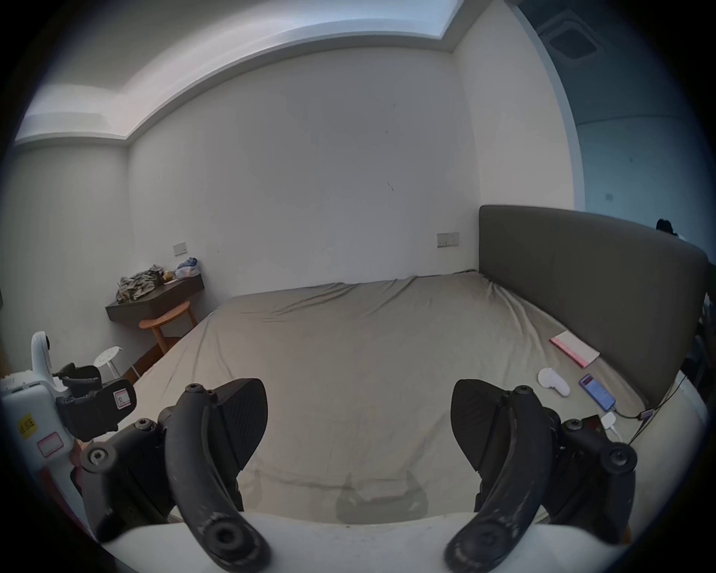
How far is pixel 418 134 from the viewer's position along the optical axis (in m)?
1.178

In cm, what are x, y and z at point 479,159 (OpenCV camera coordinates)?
(88.0, -92.2, 118.9)

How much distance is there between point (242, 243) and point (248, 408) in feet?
5.367

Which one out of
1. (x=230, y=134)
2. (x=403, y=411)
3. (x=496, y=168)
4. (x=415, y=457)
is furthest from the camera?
(x=230, y=134)

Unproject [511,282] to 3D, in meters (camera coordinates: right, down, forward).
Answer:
(0.919, -0.025, 1.060)

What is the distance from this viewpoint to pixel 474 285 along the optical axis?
1.236m

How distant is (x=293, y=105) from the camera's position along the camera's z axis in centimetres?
109.5

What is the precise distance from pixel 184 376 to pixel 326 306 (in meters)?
0.842

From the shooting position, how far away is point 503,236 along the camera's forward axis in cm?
107.5

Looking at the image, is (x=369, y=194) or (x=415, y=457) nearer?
(x=415, y=457)

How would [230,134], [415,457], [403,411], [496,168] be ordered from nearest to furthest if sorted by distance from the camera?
[415,457]
[403,411]
[496,168]
[230,134]

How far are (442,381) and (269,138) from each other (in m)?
1.713

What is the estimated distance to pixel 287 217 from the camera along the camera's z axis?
1.378m

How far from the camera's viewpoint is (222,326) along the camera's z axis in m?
1.087

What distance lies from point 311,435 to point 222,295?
1558 millimetres

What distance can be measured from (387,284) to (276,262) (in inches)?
32.35

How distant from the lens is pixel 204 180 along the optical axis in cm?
125.0

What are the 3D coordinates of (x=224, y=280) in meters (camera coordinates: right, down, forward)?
(-1.104, -0.052, 1.532)

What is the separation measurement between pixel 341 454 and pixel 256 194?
5.114 ft

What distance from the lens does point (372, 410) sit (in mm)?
527

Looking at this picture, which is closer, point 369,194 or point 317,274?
point 369,194

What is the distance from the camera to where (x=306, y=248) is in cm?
145.5

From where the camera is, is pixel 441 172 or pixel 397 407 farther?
pixel 441 172
